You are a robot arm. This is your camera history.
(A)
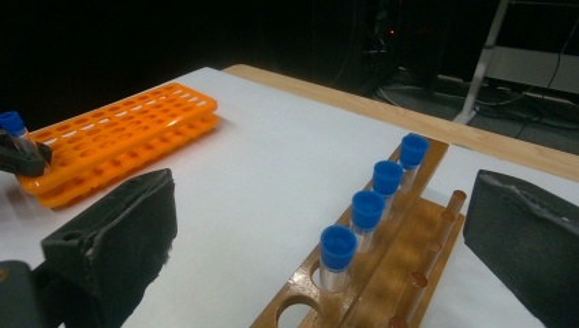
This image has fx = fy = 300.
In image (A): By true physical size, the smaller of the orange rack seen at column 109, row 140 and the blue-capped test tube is the blue-capped test tube.
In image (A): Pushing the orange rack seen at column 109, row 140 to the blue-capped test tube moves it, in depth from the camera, closer
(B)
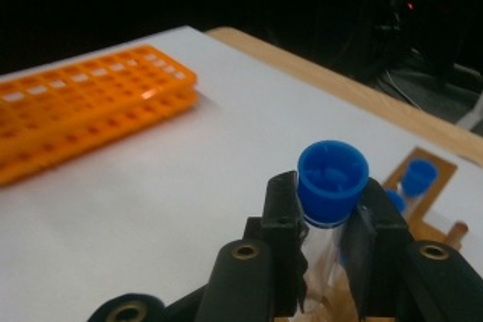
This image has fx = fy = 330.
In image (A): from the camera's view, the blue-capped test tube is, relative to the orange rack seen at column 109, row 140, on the right.
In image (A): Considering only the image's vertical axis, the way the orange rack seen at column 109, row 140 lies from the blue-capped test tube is up.
